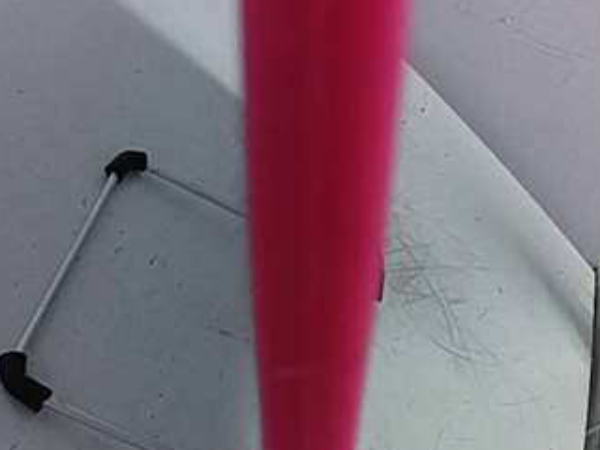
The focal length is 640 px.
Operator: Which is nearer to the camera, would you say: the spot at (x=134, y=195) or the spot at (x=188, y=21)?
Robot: the spot at (x=134, y=195)
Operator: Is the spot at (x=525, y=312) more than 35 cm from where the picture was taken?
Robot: yep
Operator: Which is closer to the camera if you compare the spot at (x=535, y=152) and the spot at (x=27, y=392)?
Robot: the spot at (x=27, y=392)
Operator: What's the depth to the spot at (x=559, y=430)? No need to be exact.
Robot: 46 cm
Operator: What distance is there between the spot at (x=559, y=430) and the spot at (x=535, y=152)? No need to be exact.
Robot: 36 cm
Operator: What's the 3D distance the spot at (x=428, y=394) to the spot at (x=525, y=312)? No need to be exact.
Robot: 19 cm
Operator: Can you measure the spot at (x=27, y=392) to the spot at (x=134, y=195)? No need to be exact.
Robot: 13 cm
